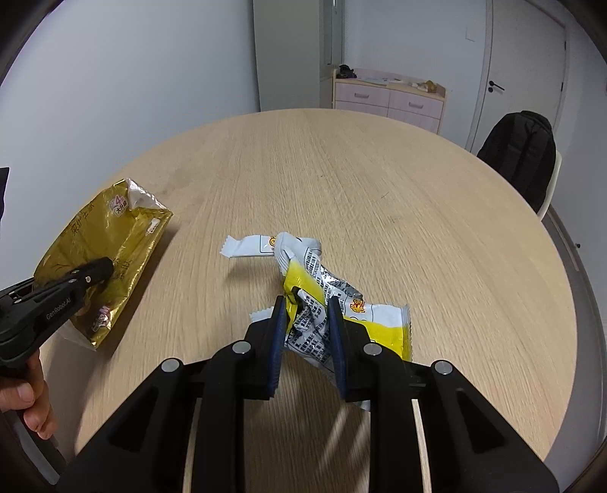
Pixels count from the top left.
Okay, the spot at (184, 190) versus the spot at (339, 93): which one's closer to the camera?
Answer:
The spot at (184, 190)
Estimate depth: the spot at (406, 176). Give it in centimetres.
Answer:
29 cm
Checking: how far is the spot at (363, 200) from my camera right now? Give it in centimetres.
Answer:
25 cm
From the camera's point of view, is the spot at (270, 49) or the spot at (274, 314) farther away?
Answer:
The spot at (270, 49)
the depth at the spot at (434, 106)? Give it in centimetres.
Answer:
121 cm
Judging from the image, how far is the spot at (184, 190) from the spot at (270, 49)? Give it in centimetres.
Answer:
121 cm
